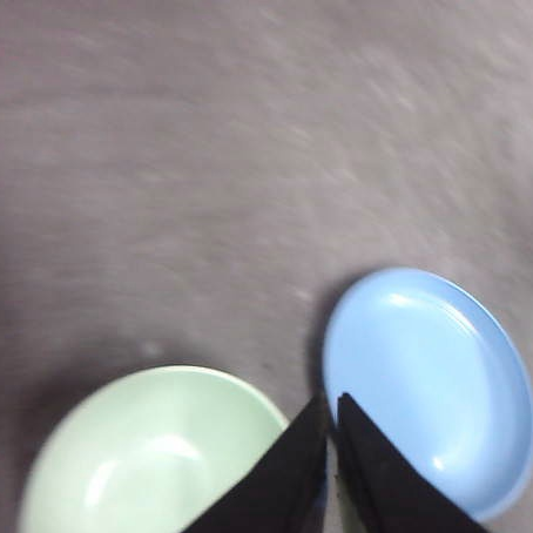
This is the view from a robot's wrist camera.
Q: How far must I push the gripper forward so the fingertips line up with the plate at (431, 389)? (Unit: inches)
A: 10.7
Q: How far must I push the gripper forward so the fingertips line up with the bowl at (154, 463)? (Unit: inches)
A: 6.2
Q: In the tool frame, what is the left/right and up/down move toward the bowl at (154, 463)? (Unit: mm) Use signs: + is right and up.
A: (-107, -142)
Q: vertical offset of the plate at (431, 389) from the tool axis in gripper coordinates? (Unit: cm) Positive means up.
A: -16.2
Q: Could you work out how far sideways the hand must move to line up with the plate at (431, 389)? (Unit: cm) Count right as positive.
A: +7.9
